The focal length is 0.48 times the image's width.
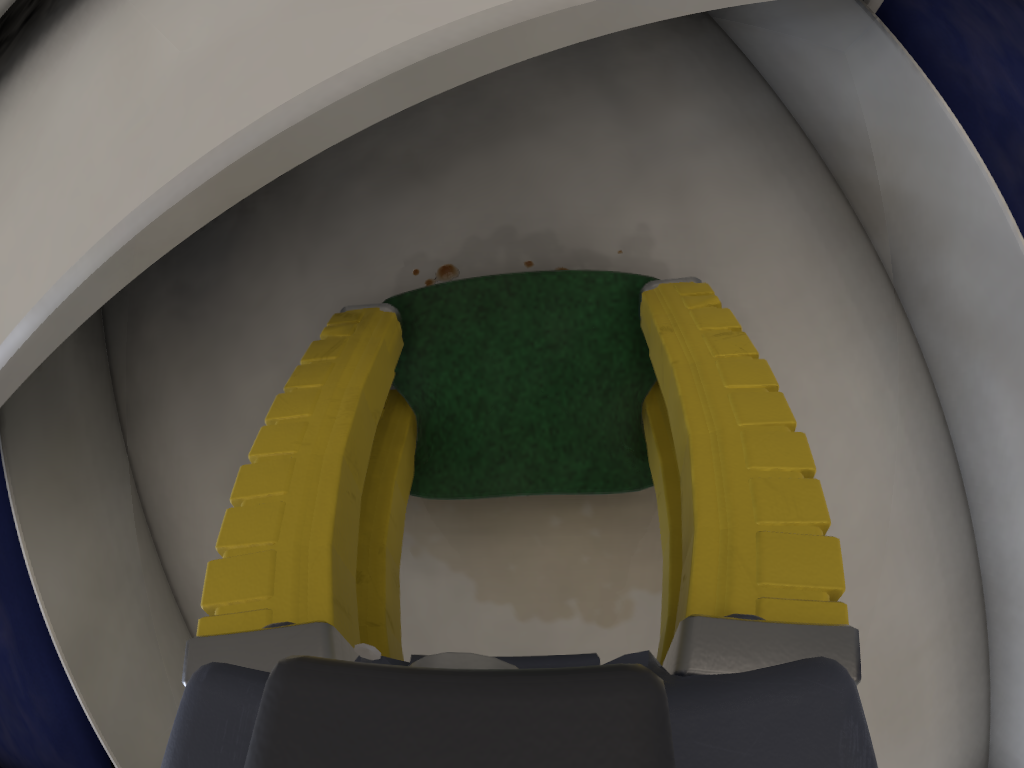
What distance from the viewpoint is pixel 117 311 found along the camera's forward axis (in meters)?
0.197

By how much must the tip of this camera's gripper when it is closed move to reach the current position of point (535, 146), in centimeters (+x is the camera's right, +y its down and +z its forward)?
(0.6, -8.9, 3.6)

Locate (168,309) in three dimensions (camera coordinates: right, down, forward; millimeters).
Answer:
(-163, -35, 193)

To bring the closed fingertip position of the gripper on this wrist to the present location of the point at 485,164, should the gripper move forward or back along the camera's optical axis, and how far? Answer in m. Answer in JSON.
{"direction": "forward", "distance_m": 0.037}

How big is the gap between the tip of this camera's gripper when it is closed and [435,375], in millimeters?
27

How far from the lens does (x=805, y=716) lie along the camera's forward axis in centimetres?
3.8

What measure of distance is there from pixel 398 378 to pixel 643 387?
0.074 metres

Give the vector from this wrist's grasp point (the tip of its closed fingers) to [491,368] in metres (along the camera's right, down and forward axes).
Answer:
(-0.009, 0.002, -0.005)

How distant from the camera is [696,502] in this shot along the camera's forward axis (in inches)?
2.84

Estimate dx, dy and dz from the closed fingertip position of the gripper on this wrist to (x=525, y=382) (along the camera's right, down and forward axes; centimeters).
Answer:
(0.0, 0.6, -0.6)

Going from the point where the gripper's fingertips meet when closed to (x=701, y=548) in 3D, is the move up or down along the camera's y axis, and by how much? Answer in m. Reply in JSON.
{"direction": "down", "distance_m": 0.031}

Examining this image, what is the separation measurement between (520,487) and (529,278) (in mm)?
61

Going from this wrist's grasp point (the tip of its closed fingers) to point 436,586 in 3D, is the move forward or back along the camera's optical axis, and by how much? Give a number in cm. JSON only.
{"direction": "forward", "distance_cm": 2.2}

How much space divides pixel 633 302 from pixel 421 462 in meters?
0.079

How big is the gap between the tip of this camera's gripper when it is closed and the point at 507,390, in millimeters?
11

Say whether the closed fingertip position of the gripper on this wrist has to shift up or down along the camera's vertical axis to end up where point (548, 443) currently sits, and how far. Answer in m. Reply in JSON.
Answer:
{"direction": "down", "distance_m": 0.024}

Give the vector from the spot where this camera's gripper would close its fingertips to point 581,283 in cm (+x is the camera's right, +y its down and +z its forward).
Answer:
(1.7, -2.3, -0.5)

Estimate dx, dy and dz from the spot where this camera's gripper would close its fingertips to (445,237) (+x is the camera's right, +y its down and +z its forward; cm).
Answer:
(-2.9, -4.9, 3.5)

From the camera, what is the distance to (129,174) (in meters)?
0.069

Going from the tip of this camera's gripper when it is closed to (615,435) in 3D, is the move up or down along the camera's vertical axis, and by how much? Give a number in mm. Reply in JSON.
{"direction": "down", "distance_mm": 21}
